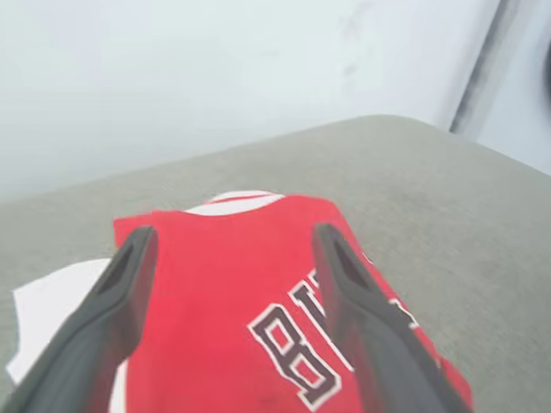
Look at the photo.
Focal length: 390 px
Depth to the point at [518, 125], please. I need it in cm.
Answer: 117.7 cm
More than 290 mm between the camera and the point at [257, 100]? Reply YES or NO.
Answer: YES
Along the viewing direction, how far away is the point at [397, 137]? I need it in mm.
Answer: 572 mm
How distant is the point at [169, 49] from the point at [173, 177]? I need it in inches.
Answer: 9.0 in
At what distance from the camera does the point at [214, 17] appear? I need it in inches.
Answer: 21.8 in
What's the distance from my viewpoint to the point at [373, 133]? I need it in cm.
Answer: 58.1 cm
